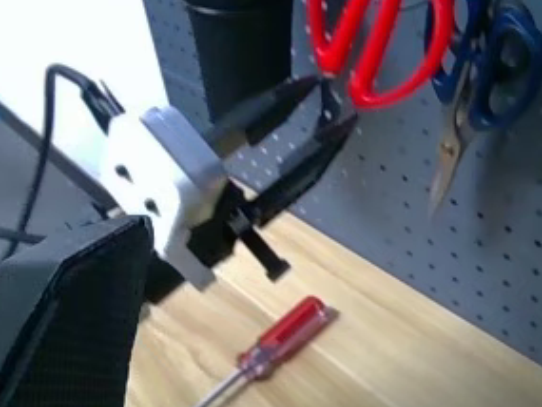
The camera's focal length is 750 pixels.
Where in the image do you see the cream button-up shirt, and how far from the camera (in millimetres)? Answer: I don't see any cream button-up shirt in this image.
Roughly how far is the point at 345,341 from the small red-handled screwdriver near 242,375 in the actual scene? I need it in millimetres. Answer: 84 mm
